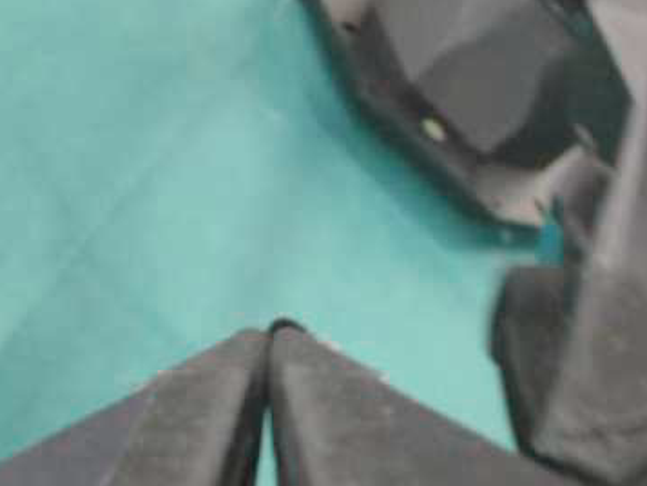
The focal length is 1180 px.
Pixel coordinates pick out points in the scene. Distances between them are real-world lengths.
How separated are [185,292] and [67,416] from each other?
0.262ft

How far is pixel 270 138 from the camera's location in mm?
500

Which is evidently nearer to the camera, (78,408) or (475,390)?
(78,408)

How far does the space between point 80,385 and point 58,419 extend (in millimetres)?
16

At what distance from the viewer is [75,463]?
3.82 inches

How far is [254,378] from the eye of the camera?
12.9cm

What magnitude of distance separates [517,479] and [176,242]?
1.085 feet

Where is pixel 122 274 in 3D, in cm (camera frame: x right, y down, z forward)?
(-6.7, 1.0, 38.9)

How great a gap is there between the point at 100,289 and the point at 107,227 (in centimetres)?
2.8

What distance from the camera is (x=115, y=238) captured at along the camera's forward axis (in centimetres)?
39.7

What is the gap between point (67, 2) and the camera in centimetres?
45.9

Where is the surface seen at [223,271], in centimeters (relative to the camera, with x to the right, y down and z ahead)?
(-3.6, 1.0, 42.6)

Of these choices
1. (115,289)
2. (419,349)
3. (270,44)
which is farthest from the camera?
(270,44)

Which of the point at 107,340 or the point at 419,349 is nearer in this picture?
the point at 107,340

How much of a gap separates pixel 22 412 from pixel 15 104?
0.124 m

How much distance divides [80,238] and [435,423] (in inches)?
11.45

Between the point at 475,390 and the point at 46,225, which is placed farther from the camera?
the point at 475,390

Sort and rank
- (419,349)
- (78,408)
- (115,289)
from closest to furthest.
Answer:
1. (78,408)
2. (115,289)
3. (419,349)

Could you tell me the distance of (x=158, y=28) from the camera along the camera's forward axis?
491 millimetres

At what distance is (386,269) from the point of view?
500 mm

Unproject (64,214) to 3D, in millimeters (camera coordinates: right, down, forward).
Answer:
(-85, -9, 387)

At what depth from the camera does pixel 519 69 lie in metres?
0.566

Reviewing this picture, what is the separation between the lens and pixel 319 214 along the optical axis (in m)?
0.490
